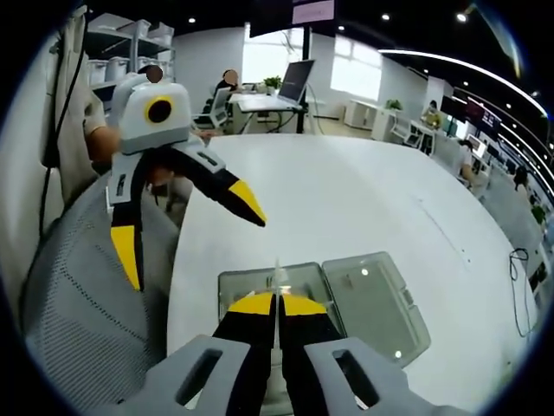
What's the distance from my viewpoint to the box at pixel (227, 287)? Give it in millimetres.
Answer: Close to 187 millimetres.
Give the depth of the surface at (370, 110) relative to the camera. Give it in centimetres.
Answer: Its depth is about 360.4 centimetres.
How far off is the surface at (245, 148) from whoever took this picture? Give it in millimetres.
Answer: About 572 millimetres from the camera.
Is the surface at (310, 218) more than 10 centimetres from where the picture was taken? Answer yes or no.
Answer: yes
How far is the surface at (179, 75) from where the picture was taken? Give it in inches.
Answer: Maybe 120.2 inches.
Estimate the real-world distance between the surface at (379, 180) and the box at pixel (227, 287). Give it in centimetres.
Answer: Close to 48.3 centimetres.
